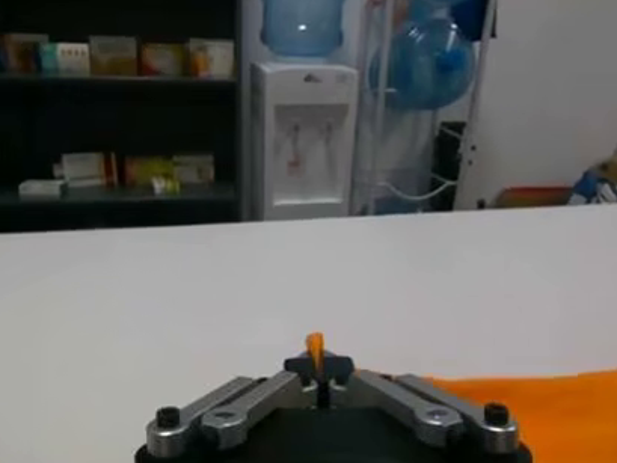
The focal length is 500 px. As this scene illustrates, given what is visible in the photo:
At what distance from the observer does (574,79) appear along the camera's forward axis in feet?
6.984

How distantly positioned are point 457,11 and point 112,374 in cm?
166.8

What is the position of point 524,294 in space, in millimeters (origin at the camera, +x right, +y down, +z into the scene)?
(210, 62, 490)

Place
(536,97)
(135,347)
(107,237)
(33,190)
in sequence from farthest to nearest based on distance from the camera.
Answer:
(536,97)
(33,190)
(107,237)
(135,347)

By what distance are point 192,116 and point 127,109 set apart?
231 millimetres

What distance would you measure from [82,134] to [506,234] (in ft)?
5.271

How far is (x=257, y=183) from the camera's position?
1708mm

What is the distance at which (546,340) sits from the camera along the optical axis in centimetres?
42.3

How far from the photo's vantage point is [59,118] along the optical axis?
68.17 inches

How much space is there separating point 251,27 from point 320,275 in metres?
1.437

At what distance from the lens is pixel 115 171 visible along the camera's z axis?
68.83 inches

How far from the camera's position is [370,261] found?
536 millimetres

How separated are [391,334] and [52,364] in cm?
26.6

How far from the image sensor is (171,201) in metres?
1.629

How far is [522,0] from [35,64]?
5.891ft

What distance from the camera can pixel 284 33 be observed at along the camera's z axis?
5.068 feet

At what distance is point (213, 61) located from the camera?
1547 millimetres

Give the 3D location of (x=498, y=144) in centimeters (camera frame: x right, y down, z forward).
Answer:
(81.9, -37.6, 217.7)

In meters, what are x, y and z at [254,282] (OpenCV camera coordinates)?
(-0.053, 0.050, 0.482)

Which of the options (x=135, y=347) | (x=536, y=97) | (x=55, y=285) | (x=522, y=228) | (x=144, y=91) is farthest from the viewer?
(x=536, y=97)

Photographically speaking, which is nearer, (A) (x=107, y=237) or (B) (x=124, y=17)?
(A) (x=107, y=237)

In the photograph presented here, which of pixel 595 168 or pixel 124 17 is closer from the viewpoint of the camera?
pixel 124 17

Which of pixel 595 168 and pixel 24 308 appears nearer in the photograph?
pixel 24 308
